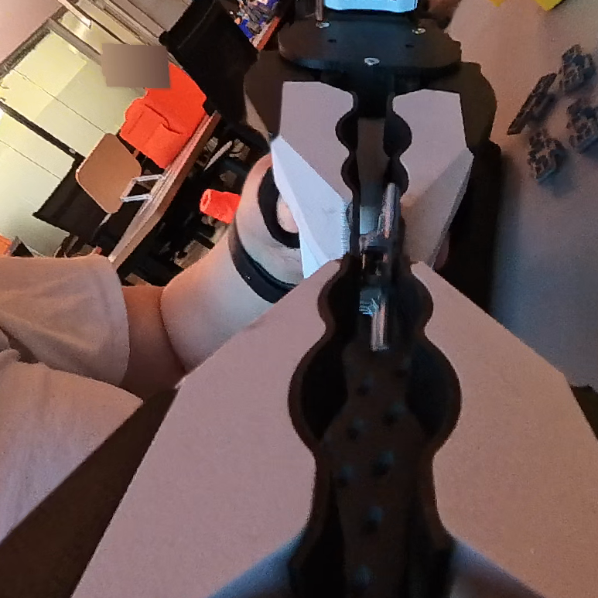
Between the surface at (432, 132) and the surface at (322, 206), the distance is 54 mm.
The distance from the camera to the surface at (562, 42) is 343 mm.
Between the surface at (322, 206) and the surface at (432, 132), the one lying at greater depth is the surface at (432, 132).
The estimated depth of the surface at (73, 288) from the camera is 440 mm.
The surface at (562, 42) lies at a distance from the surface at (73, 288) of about 343 mm.
